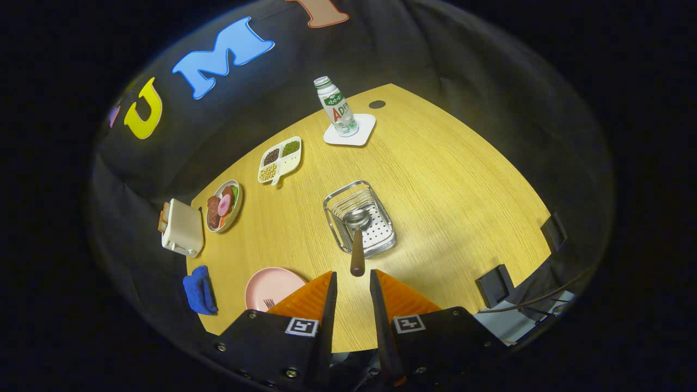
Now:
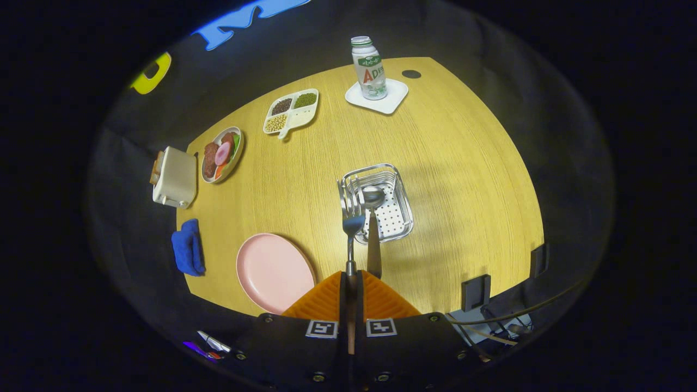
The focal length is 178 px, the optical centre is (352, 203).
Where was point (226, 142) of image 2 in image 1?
[227, 195]
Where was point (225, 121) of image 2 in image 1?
[223, 176]
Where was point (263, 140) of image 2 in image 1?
[259, 189]
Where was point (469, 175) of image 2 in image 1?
[447, 178]
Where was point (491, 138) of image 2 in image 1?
[459, 139]
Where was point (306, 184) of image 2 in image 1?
[301, 220]
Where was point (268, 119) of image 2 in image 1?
[261, 170]
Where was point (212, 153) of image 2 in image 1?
[214, 205]
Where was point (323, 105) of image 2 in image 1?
[306, 150]
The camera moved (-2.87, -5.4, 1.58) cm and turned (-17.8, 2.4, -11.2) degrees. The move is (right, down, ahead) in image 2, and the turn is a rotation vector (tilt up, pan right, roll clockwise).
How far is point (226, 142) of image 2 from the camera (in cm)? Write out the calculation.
In image 1: (227, 195)
Lens distortion: too large to triangulate
Depth: about 41.9 cm
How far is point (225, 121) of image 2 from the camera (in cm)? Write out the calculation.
In image 1: (223, 176)
Lens distortion: too large to triangulate
Depth: about 50.7 cm
